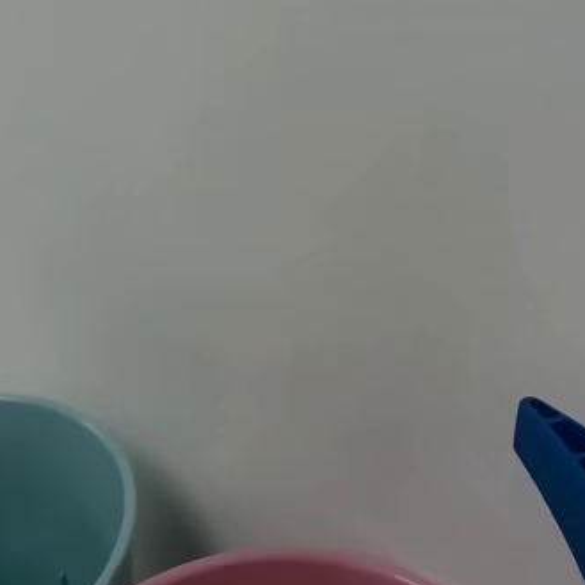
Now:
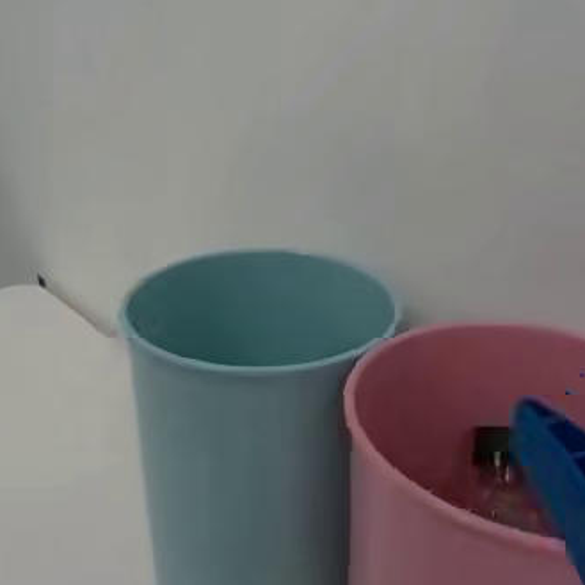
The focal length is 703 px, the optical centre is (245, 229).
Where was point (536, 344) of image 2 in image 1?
[326, 582]
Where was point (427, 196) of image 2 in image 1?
[179, 331]
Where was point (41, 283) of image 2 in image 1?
out of view
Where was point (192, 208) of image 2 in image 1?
out of view
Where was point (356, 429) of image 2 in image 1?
out of view
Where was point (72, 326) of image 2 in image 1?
out of view
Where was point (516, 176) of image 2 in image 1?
[290, 324]
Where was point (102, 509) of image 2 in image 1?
out of view
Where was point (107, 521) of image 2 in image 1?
out of view
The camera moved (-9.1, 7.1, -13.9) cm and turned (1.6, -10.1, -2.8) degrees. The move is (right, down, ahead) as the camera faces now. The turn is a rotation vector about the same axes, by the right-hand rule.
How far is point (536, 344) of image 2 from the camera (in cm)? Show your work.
Same point in image 1: (326, 582)
Lens distortion: small
Corrected for the turn = (326, 582) rotated by (-1.6, 10.1, 2.8) degrees = (439, 627)
Disparity in y = 627 - 344 = 283 px
Pixels from centre = 627 - 229 = 398 px
Depth = (focal length · move down - pixels from centre · move ahead) / disparity = (703 · 7.1 - 398 · (-13.9)) / 283 = (4991.3 - (-5532.2)) / 283 = 10523.5 / 283 = 37.2 cm
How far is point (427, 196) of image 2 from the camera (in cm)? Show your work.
Same point in image 1: (179, 331)
Lens distortion: small
Corrected for the turn = (179, 331) rotated by (-1.6, 10.1, 2.8) degrees = (298, 351)
Disparity in y = 351 - 196 = 155 px
Pixels from centre = 351 - 229 = 122 px
Depth = (focal length · move down - pixels from centre · move ahead) / disparity = (703 · 7.1 - 122 · (-13.9)) / 155 = (4991.3 - (-1695.8)) / 155 = 6687.1 / 155 = 43.1 cm
